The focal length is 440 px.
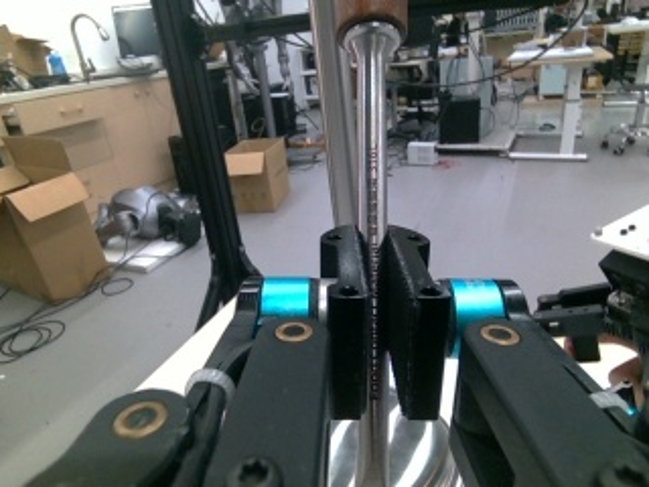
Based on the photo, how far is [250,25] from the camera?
3.483ft

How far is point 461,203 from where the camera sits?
97.72 inches

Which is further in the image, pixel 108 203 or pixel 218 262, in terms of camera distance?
pixel 108 203

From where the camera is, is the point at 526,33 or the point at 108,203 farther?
the point at 526,33

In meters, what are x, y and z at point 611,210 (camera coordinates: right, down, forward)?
(1.454, -0.169, 2.200)

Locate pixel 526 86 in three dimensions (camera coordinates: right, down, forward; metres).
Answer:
(1.784, -1.389, 3.855)

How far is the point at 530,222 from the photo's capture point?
2177 millimetres

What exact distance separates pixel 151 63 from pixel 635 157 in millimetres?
3382

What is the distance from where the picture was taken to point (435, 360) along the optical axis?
0.267 ft

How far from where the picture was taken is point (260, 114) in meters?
3.642

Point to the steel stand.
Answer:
[343, 110]

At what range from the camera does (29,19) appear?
2693mm

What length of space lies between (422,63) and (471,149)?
2.979ft

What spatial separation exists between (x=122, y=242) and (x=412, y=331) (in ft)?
8.214

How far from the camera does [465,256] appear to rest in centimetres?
194.2

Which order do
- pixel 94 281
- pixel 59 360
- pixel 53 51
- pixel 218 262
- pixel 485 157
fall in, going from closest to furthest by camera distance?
pixel 218 262 → pixel 59 360 → pixel 94 281 → pixel 53 51 → pixel 485 157

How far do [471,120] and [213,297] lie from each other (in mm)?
2704

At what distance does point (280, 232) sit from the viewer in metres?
2.375
